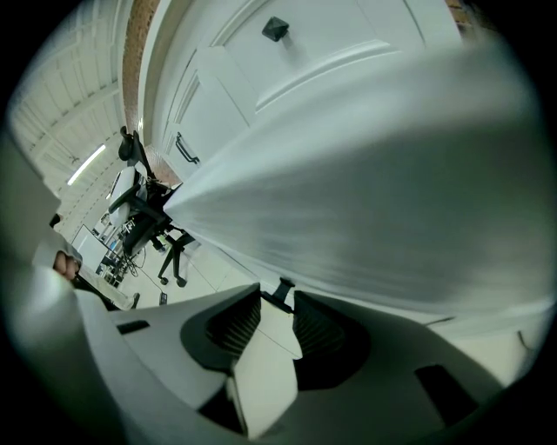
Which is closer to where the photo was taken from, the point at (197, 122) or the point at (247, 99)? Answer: the point at (247, 99)
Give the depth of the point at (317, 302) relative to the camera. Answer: 0.08 m
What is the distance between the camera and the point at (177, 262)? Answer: 0.82 m
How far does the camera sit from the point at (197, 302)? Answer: 0.06 m
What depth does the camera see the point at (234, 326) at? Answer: 0.07 m
